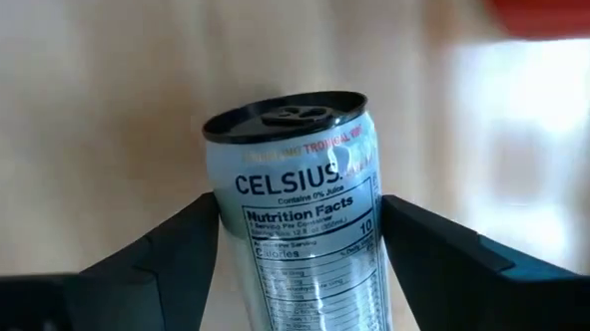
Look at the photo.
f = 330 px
- how much do we translate the arm in the plane at right angles to the fingers to target the can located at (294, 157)
- left by 0.6 centimetres, then up by 2.7 centimetres
